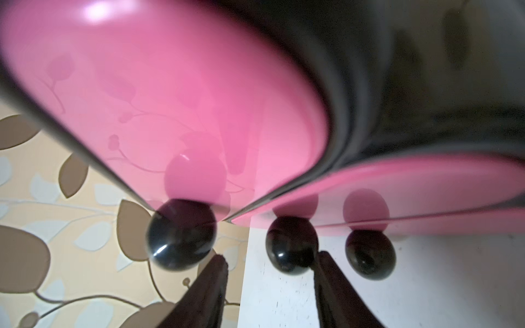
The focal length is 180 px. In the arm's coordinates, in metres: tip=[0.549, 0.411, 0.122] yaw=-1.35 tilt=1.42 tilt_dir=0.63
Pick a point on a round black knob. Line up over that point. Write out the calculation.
Round black knob: at (292, 243)
Going straight down, the gripper lands at: (267, 265)
Error right in the image ≈ 0.011 m
Error up in the image ≈ 0.009 m
Image right, in the arm's axes = (cos(yaw), sin(yaw)) = (cos(-1.35), sin(-1.35)) = (0.219, -0.976)
Image up, in the arm's axes = (-sin(yaw), cos(yaw)) = (0.976, 0.219)
Move = error right × image right + error up × image up = 0.011 × (0.219, -0.976) + 0.009 × (0.976, 0.219) = (0.011, -0.009) m
Target = tip + move = (0.549, 0.411) + (0.011, -0.009) = (0.560, 0.402) m
Length of the move = √(0.011² + (-0.009)²) = 0.014 m
Lined up to begin with (within 0.02 m)? 0.014 < 0.02, so yes
